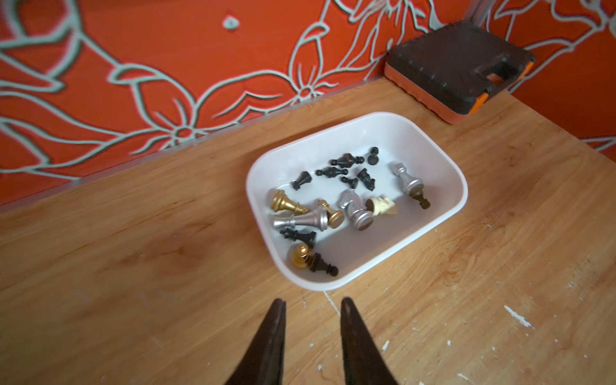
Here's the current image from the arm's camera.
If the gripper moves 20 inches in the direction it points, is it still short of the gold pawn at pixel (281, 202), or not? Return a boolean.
false

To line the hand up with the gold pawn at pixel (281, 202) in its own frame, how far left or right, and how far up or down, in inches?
Move 1.5 inches to the left and 2.1 inches down.

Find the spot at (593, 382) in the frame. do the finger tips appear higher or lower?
The finger tips are higher in the frame.

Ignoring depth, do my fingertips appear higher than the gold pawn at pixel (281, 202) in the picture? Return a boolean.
False.

